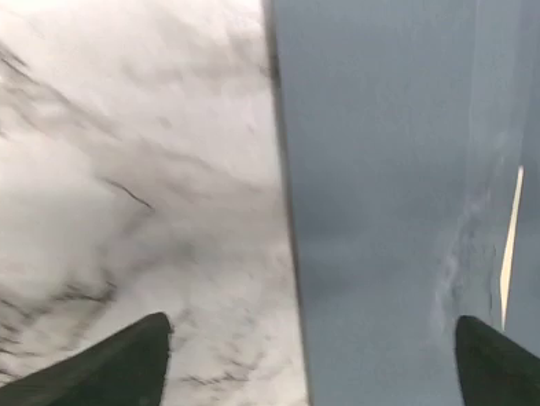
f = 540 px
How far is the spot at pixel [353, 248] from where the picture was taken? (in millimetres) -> About 184mm from the camera.
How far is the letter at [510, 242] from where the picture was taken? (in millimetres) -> About 204mm from the camera.
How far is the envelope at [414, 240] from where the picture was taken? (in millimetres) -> About 190mm from the camera.
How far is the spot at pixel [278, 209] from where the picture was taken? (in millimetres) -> About 174mm from the camera.
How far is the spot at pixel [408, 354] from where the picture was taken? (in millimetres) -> About 205mm from the camera.
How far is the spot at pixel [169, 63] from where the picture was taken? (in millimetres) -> About 154mm from the camera.
